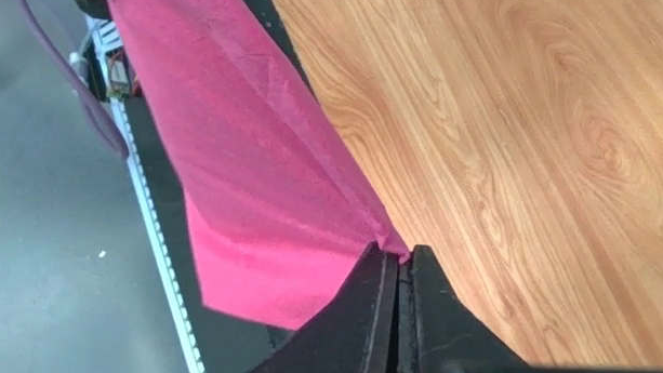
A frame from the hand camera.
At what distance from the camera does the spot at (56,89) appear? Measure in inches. about 25.8 in
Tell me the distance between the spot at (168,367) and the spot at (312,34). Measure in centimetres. about 28.1 cm
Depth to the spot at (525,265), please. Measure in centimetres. about 45.0 cm
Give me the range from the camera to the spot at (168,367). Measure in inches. about 20.7 in
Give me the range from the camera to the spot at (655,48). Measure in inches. about 18.0 in
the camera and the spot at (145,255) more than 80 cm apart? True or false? false
